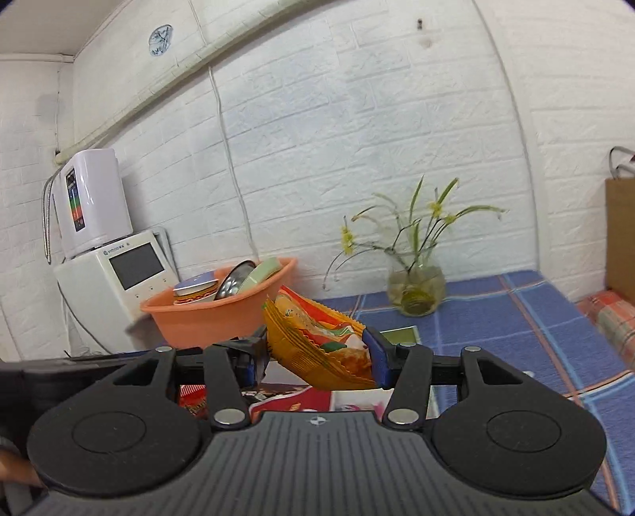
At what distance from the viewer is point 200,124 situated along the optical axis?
0.680m

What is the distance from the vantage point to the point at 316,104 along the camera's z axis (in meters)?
0.586

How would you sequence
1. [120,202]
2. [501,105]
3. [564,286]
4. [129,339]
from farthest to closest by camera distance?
[120,202], [129,339], [564,286], [501,105]

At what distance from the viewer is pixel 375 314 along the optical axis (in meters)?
0.557

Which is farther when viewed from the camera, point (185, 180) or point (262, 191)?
point (185, 180)

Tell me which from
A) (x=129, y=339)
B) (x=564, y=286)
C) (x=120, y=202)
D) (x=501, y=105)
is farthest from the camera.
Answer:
(x=120, y=202)

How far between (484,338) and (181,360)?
0.409 m

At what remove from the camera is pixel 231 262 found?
76.5cm

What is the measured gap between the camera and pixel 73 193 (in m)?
0.616

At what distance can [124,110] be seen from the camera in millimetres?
697

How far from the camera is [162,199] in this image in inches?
30.90

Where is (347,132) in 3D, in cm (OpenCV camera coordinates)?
(5.9, -26.6, 58.5)

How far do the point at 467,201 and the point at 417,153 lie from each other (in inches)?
5.59

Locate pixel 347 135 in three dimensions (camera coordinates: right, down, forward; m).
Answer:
(0.060, -0.259, 0.587)

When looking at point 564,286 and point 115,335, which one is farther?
point 115,335

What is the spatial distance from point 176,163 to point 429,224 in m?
0.673

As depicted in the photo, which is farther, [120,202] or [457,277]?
[120,202]

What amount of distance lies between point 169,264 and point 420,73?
83.3 centimetres

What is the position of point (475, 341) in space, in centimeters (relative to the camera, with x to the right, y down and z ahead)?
(22.5, 11.9, 37.2)

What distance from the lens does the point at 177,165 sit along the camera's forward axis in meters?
0.737

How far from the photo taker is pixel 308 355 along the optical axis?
120 millimetres

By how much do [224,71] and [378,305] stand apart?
0.677 metres

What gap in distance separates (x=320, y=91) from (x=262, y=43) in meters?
0.211
